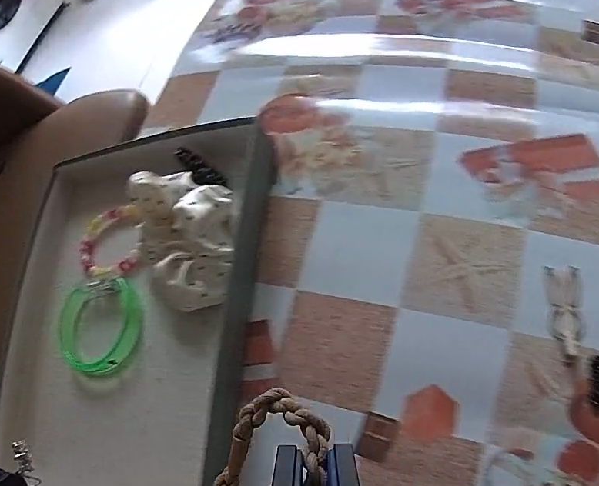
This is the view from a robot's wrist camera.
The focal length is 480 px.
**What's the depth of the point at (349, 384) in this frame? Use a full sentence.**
The point at (349, 384) appears at a camera distance of 26.0 cm.

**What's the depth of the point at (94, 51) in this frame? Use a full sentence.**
The point at (94, 51) appears at a camera distance of 168.0 cm.

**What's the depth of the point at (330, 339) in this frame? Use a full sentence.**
The point at (330, 339) appears at a camera distance of 27.5 cm.

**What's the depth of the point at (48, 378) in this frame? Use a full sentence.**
The point at (48, 378) appears at a camera distance of 33.6 cm.

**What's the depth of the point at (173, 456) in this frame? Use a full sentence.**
The point at (173, 456) appears at a camera distance of 27.3 cm.

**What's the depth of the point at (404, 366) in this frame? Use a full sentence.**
The point at (404, 366) appears at a camera distance of 25.3 cm.

